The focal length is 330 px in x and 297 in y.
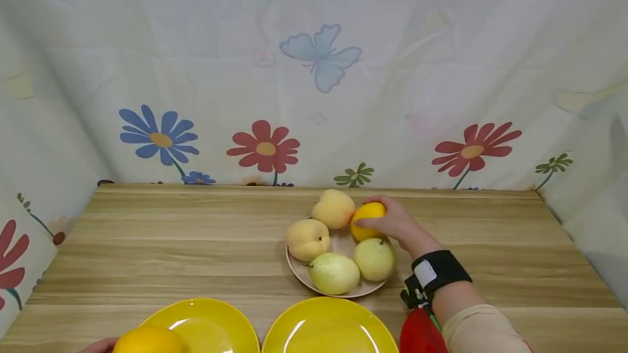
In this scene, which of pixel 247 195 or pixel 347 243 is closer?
pixel 347 243

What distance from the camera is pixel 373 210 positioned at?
59.6 cm

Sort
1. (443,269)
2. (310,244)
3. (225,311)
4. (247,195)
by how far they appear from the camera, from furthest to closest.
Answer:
1. (247,195)
2. (310,244)
3. (225,311)
4. (443,269)

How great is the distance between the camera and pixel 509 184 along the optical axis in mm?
777

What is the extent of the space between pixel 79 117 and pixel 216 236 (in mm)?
366

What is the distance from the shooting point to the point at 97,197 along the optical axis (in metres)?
0.714

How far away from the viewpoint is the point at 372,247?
54.4 cm

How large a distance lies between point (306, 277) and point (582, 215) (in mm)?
561

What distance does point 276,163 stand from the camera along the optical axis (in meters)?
0.716

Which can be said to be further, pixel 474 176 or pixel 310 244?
pixel 474 176

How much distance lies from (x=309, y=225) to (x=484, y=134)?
0.382m

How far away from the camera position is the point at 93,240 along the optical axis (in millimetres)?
622

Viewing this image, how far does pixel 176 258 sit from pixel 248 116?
32.4cm

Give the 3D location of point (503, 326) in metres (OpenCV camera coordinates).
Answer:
(0.214, 0.188, 0.385)

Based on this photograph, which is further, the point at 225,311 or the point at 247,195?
the point at 247,195

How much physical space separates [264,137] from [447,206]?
423mm

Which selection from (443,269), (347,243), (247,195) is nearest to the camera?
(443,269)

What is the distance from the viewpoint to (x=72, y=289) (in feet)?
1.823

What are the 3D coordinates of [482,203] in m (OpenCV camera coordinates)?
(0.374, 0.066, 0.753)

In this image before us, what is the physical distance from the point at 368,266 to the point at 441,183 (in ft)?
1.091

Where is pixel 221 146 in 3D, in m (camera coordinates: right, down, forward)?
(-0.189, -0.068, 0.670)

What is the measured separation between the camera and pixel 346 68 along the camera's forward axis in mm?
535

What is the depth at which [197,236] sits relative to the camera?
25.55 inches
